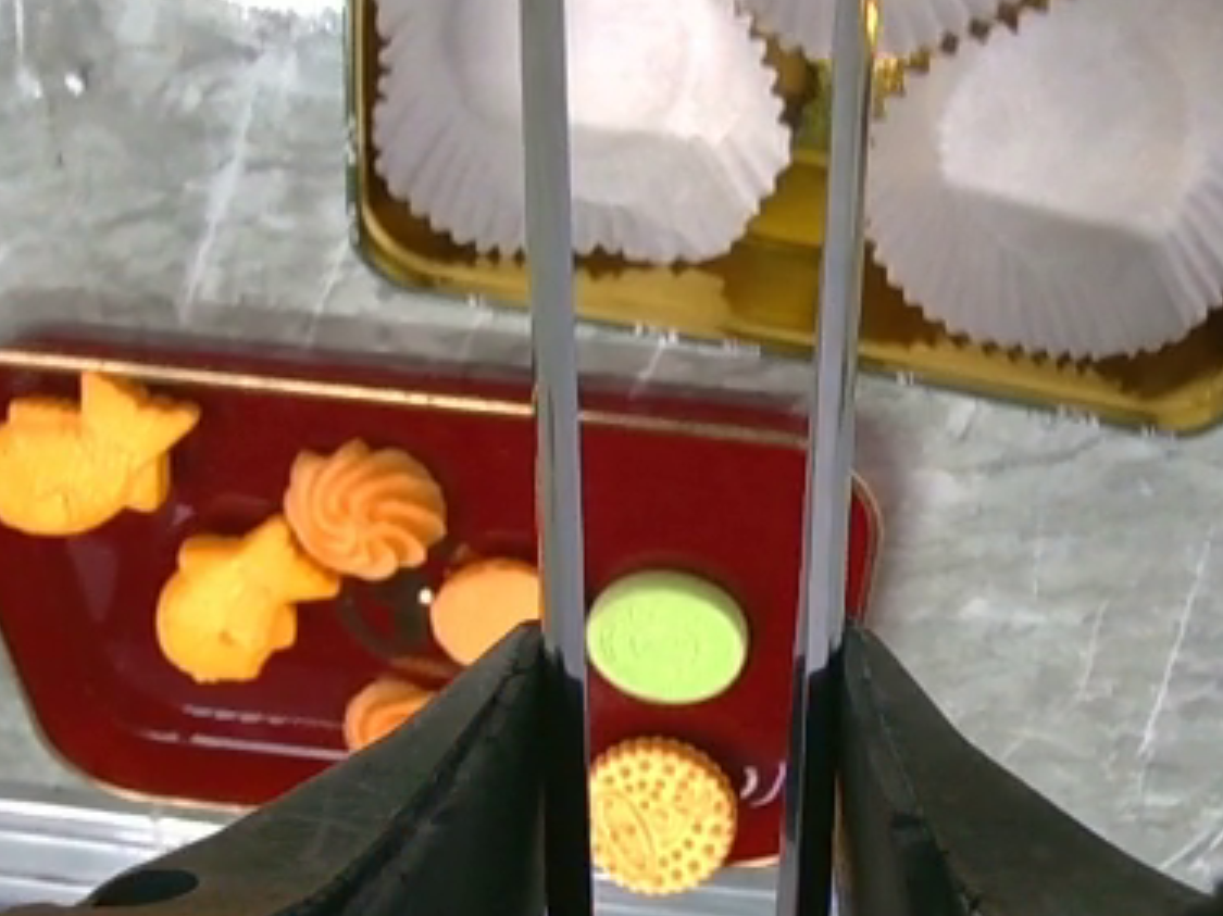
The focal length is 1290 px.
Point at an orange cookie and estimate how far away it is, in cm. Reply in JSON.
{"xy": [57, 467], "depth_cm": 32.0}
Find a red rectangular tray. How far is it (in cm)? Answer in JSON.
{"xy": [689, 471], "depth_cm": 32.4}
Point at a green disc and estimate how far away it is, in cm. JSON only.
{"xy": [666, 634], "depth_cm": 35.0}
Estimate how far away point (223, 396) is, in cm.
31.9
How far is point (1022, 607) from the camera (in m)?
0.350
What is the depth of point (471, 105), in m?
0.259
